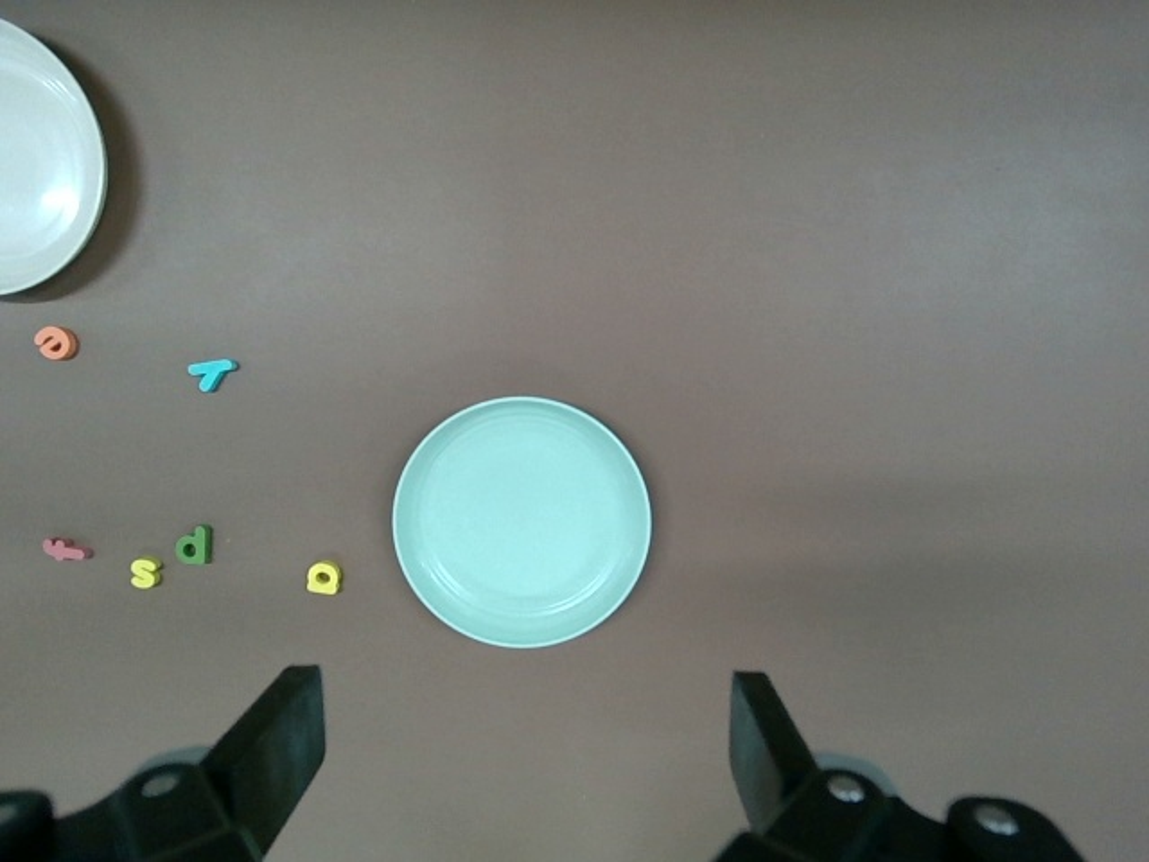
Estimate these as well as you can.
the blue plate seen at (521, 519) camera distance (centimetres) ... 55.4
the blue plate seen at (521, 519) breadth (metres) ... 0.197
